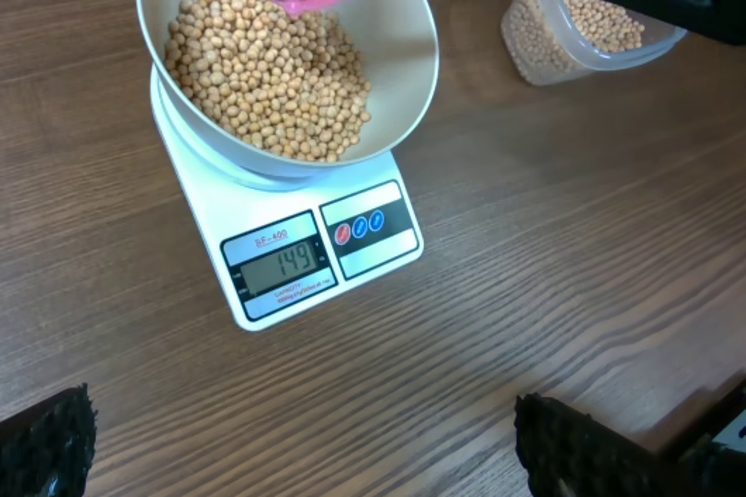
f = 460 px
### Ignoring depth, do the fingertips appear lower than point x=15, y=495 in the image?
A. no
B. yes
A.

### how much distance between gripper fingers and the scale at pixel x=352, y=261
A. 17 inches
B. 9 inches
B.

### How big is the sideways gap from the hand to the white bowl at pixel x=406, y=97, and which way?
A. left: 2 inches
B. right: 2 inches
B.

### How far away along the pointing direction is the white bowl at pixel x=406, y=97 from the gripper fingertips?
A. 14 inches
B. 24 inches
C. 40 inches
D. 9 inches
D.

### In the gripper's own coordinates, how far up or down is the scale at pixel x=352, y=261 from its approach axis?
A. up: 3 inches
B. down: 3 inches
B.

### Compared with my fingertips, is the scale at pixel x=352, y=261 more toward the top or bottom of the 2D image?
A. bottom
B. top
B.

